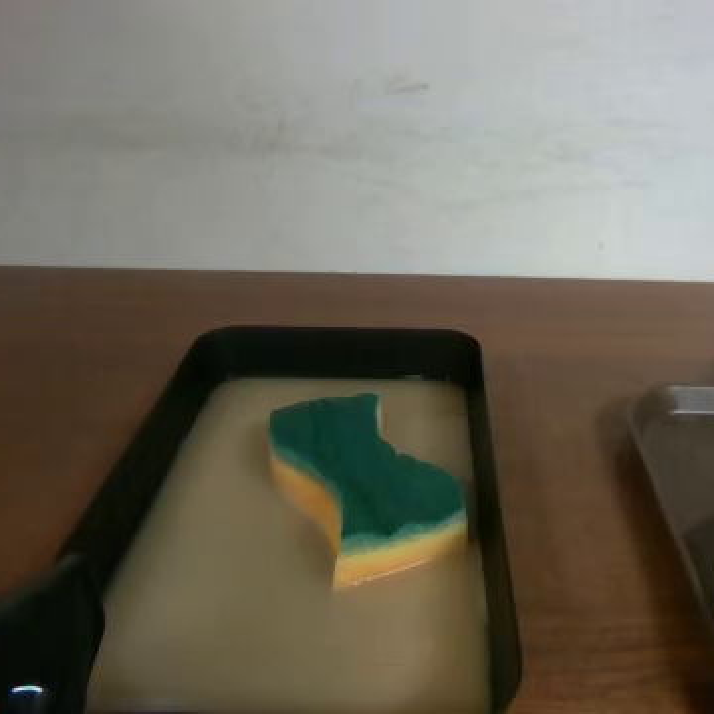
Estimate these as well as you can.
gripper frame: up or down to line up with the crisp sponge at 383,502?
In the gripper frame, pointing straight at the crisp sponge at 383,502 requires the gripper to move down.
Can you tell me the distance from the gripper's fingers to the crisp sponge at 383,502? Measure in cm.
The crisp sponge at 383,502 lies roughly 21.9 centimeters from the fingertips.
